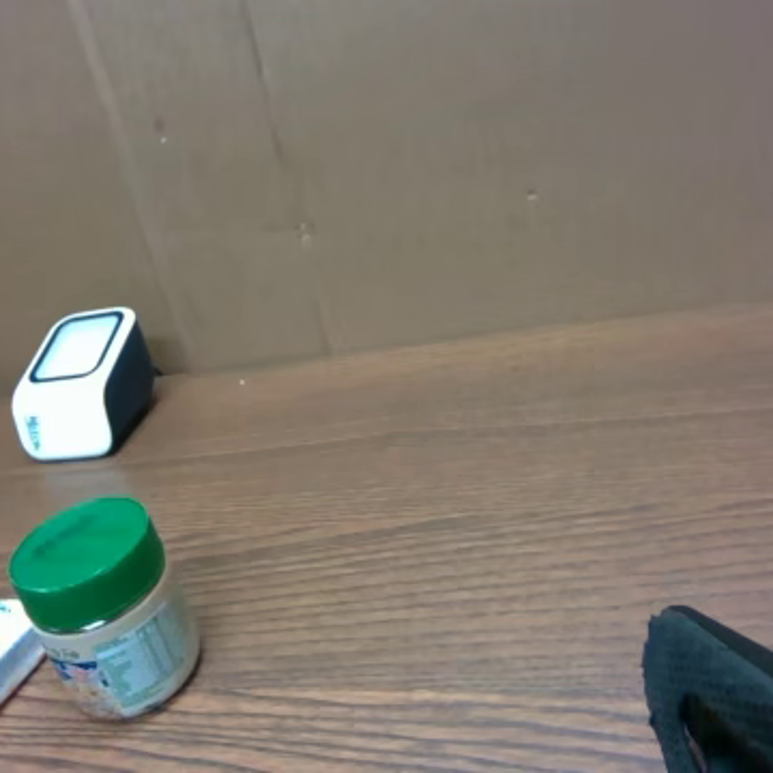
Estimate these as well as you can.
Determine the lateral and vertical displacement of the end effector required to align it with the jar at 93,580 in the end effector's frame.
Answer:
Left 9.3 centimetres; down 12.5 centimetres.
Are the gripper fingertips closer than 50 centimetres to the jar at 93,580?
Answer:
Yes.
